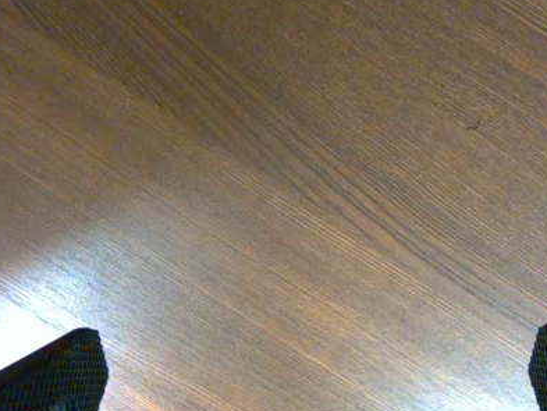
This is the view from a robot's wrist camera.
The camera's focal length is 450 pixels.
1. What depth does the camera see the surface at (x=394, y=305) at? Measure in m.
0.319 m from the camera.
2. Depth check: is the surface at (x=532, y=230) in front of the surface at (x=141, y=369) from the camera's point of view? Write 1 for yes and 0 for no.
1
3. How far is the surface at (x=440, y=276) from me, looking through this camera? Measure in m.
Around 0.307 m.
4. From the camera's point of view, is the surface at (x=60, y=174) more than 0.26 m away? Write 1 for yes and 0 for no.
1
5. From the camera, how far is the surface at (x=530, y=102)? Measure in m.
Looks like 0.272 m.
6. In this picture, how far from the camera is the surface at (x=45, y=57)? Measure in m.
It's about 0.341 m away.
